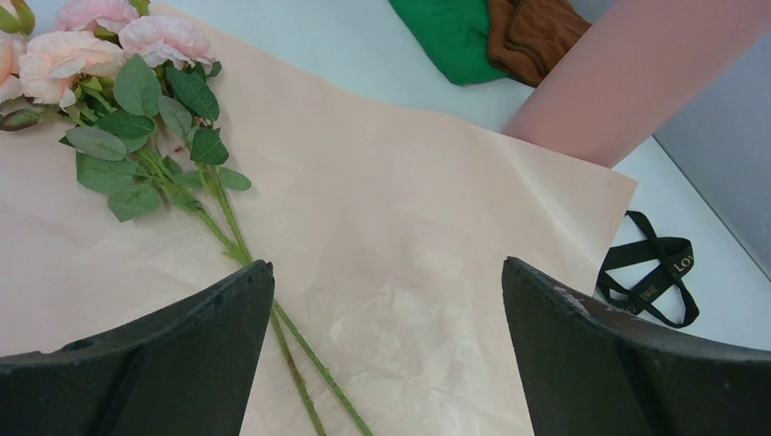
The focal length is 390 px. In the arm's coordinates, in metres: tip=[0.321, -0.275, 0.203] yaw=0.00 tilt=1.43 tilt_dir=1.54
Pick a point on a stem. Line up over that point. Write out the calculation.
Stem: at (322, 368)
Spot straight below the gripper: (326, 364)
Offset right in the image ≈ -0.004 m
Offset up in the image ≈ -0.004 m
Image right, in the arm's axes = (cos(yaw), sin(yaw)) = (cos(0.00), sin(0.00)) = (1.000, 0.000)
Image up, in the arm's axes = (-sin(yaw), cos(yaw)) = (0.000, 1.000)
Move = offset right × image right + offset up × image up = -0.004 × (1.000, 0.000) + (-0.004) × (0.000, 1.000) = (-0.004, -0.004) m
Target = tip + move = (0.321, -0.275) + (-0.004, -0.004) = (0.317, -0.279) m
Length of the move = √((-0.004)² + (-0.004)²) = 0.006 m
Lined up before the move (within 0.02 m)? 0.006 < 0.02, so yes
